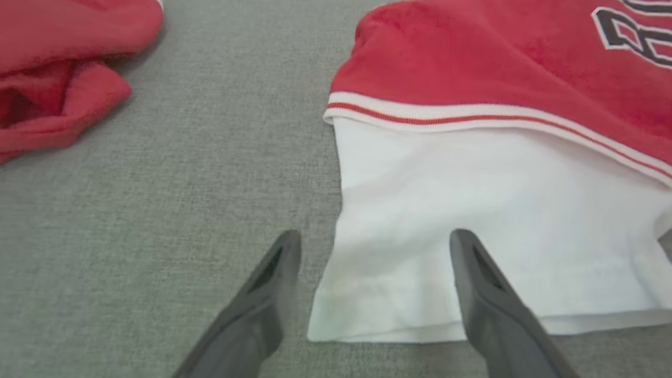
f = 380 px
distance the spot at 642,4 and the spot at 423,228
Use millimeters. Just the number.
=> 184
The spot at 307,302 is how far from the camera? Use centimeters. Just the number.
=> 12.6
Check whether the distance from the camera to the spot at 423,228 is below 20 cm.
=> yep
